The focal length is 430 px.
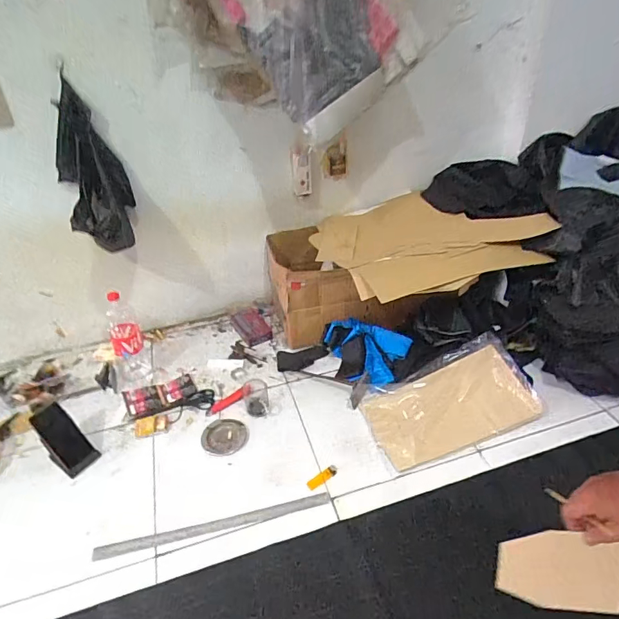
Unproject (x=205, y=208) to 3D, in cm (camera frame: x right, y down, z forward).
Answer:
(-36.0, -35.1, 150.5)

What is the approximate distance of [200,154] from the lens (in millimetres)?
1348

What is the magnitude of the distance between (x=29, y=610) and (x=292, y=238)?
1.148 m

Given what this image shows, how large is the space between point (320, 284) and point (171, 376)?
55.0 cm

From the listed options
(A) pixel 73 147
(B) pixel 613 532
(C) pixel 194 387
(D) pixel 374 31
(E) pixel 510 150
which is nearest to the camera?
(B) pixel 613 532

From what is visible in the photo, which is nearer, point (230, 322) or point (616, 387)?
point (616, 387)

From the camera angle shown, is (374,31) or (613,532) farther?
(374,31)

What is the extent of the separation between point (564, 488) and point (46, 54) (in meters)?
1.548

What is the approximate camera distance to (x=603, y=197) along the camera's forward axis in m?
1.403

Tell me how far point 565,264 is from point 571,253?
0.124ft

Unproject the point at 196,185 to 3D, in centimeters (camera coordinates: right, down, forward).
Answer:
(-37.9, -41.5, 145.7)

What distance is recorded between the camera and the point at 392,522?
98.3cm

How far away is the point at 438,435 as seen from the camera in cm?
114.7

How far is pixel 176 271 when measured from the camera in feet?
4.616

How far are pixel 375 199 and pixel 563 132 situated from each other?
2.374 feet

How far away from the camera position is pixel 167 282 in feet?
4.673

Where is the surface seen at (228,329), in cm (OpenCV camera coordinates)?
(-28.7, 7.2, 154.4)

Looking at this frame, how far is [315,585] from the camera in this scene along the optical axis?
901 millimetres

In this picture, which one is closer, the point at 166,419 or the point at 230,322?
the point at 166,419

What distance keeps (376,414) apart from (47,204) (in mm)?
1069

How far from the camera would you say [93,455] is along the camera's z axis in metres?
1.116

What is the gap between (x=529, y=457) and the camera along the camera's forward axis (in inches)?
43.01

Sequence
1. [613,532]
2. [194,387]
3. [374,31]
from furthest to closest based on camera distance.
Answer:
[194,387], [374,31], [613,532]
